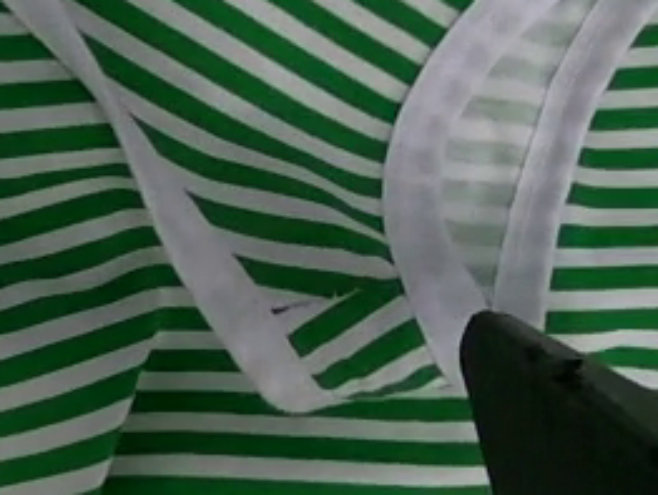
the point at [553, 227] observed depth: 8.7 in
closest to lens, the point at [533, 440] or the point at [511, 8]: the point at [533, 440]
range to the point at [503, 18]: 8.3 in
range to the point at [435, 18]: 8.2 in
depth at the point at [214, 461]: 7.9 in
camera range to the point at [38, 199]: 7.4 in
